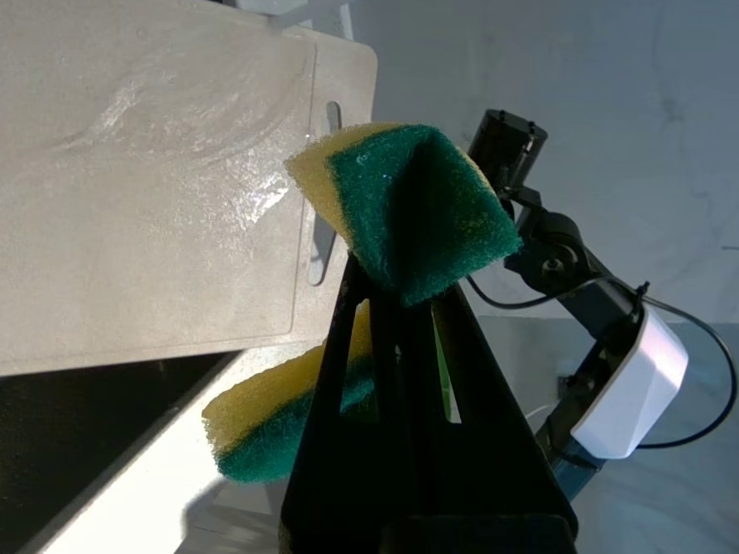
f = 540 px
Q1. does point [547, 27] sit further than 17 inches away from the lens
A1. Yes

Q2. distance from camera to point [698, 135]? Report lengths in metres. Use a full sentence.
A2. The distance from the camera to point [698, 135] is 0.610 metres.

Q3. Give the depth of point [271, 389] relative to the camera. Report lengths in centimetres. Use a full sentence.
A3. From the lens, point [271, 389] is about 11.9 centimetres away.

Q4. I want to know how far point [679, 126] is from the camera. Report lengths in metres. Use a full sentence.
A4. Seen from the camera, point [679, 126] lies at a depth of 0.613 metres.

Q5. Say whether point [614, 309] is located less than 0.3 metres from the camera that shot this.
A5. No

